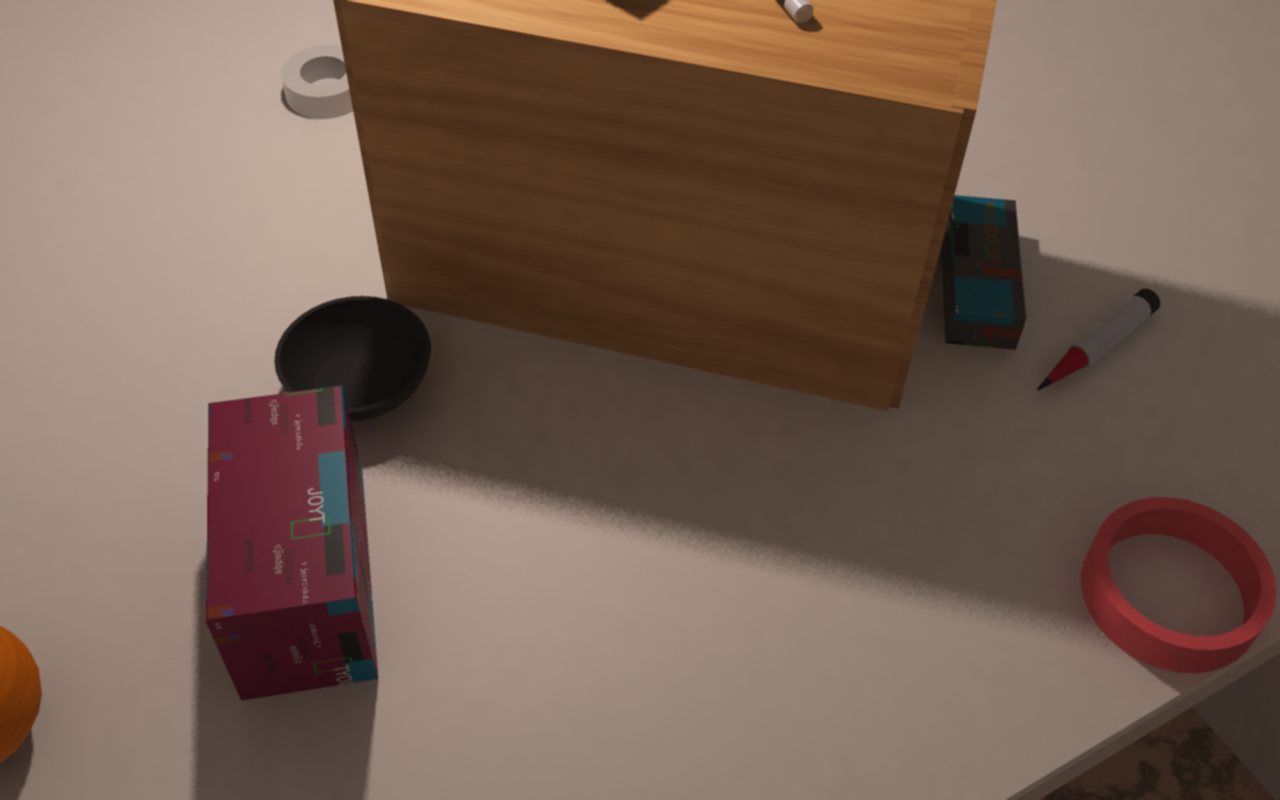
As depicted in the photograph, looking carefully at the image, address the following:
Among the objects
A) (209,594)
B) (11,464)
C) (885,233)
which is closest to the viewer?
(209,594)

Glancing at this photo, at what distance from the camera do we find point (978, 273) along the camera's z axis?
824mm

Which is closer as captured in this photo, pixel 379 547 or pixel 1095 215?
pixel 379 547

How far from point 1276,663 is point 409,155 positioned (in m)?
1.143

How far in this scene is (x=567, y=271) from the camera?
776 mm

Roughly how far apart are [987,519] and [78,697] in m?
0.475

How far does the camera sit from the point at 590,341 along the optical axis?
0.817 m

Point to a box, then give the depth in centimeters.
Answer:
(983, 274), 82.3 centimeters

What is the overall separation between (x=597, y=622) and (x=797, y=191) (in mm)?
240

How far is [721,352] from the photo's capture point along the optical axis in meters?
0.793

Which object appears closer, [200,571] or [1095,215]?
[200,571]

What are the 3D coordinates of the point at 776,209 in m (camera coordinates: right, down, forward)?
(0.069, -0.097, 0.699)

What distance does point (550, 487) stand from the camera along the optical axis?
2.476ft

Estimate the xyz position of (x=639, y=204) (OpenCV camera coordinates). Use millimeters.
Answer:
(0, -102, 722)

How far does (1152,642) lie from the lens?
679 mm

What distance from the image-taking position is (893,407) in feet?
2.606

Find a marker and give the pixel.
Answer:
(1105, 335)

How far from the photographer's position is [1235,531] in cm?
71.5

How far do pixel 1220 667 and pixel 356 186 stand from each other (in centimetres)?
59.1
